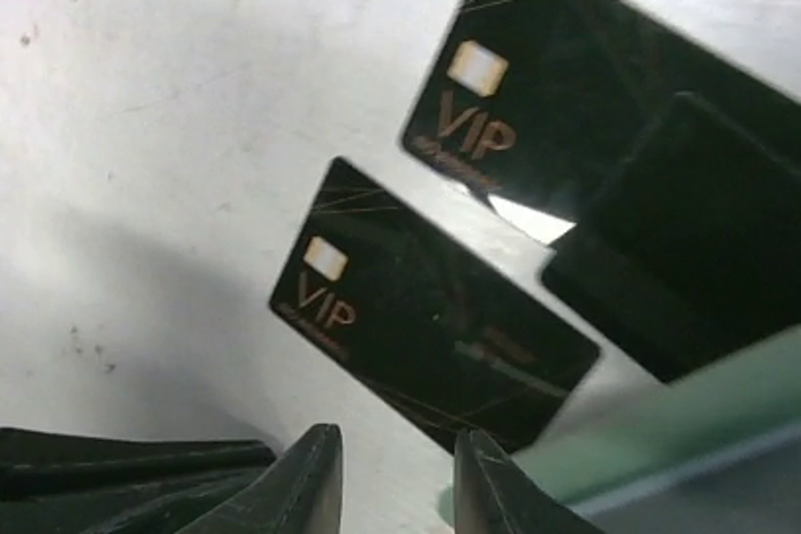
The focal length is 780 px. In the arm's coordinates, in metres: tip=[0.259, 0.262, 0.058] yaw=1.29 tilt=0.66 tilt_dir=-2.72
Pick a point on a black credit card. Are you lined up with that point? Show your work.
Black credit card: at (548, 81)
Where the gripper would land, going straight down: (503, 343)
Gap right in the picture ≈ 0.008 m
Gap up in the picture ≈ 0.064 m
Picture right, in the arm's axes = (cos(yaw), sin(yaw)) = (cos(1.29), sin(1.29)) = (0.277, 0.961)
Picture up, in the arm's axes = (-sin(yaw), cos(yaw)) = (-0.961, 0.277)
Move = gap right × picture right + gap up × picture up = 0.008 × (0.277, 0.961) + 0.064 × (-0.961, 0.277) = (-0.059, 0.025) m
Target = tip + move = (0.259, 0.262) + (-0.059, 0.025) = (0.200, 0.287) m
Length of the move = √((-0.059)² + 0.025²) = 0.064 m
Lined up (within 0.02 m)? 0.064 ≥ 0.02, so no
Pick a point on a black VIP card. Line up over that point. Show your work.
Black VIP card: at (412, 314)
Where the gripper would land, going straight down: (503, 343)
Gap right in the picture ≈ -0.026 m
Gap up in the picture ≈ 0.003 m
Picture right, in the arm's axes = (cos(yaw), sin(yaw)) = (cos(1.29), sin(1.29)) = (0.277, 0.961)
Picture up, in the arm's axes = (-sin(yaw), cos(yaw)) = (-0.961, 0.277)
Move = gap right × picture right + gap up × picture up = -0.026 × (0.277, 0.961) + 0.003 × (-0.961, 0.277) = (-0.010, -0.024) m
Target = tip + move = (0.259, 0.262) + (-0.010, -0.024) = (0.249, 0.238) m
Length of the move = √((-0.010)² + (-0.024)²) = 0.026 m
Lined up to begin with (within 0.02 m)? 0.026 ≥ 0.02, so no
